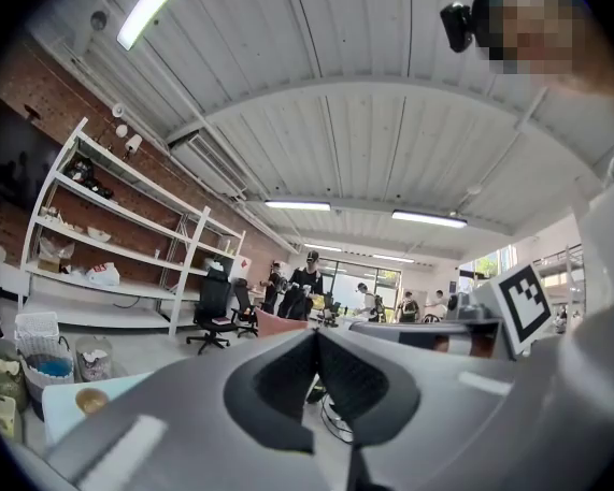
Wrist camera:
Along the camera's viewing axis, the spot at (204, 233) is 2.90 meters out.
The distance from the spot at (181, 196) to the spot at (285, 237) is 3.22 meters.
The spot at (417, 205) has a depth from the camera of 2.35 meters.
